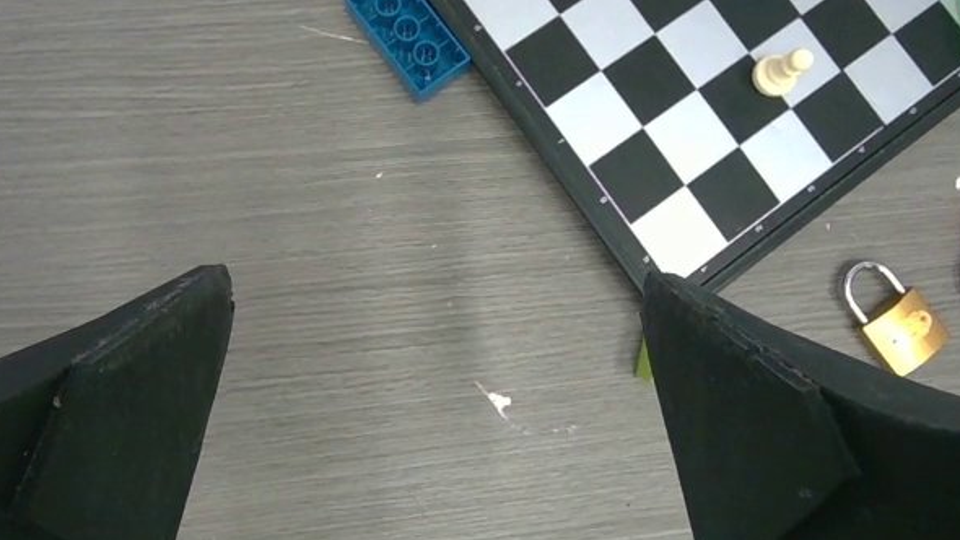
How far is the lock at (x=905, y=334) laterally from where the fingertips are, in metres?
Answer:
Right: 0.236 metres.
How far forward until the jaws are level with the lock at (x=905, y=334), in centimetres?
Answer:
About 9.2 centimetres.
